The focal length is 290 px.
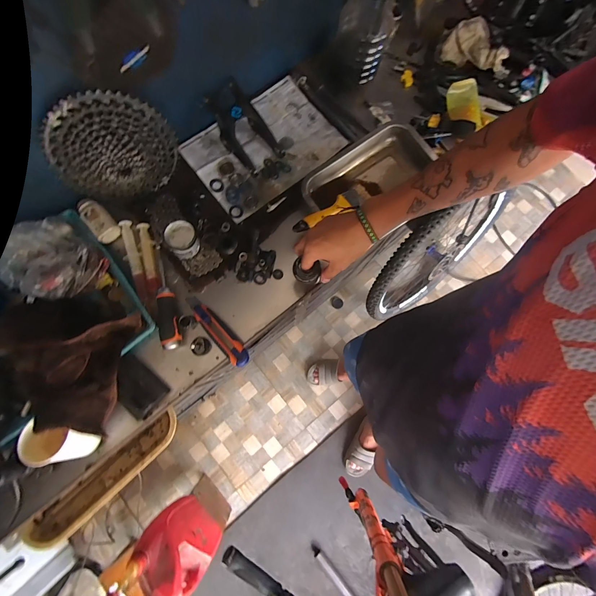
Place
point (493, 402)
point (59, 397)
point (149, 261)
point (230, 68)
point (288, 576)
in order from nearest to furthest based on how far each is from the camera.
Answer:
point (493, 402) → point (59, 397) → point (149, 261) → point (230, 68) → point (288, 576)

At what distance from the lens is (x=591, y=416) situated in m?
0.17

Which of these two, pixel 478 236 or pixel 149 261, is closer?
pixel 149 261

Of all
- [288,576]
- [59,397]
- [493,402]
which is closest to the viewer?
[493,402]

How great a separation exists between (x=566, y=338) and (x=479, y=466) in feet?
0.51

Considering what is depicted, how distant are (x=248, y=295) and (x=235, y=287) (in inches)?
1.17

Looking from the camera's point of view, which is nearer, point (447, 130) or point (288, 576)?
point (447, 130)

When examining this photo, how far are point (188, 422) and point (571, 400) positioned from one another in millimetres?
1482

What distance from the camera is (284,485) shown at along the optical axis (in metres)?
1.36

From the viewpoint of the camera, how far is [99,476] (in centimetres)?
61.2

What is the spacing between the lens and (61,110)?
1.323 feet

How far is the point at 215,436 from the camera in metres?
1.37

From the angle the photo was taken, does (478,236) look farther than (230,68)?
Yes

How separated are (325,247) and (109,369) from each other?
0.42m

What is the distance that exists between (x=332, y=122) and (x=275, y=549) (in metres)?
1.65

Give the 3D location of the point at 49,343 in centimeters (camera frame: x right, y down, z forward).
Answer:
(-37.1, 6.9, 43.3)

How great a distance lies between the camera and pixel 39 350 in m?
0.44

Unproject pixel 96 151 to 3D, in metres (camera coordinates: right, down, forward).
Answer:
(-0.314, -0.228, 0.449)

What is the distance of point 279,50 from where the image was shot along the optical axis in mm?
632

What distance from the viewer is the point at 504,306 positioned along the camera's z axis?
0.806ft

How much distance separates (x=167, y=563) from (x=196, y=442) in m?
0.55

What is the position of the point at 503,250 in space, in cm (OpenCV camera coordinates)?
(110.4, -25.3, 155.6)

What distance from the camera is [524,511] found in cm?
24.4
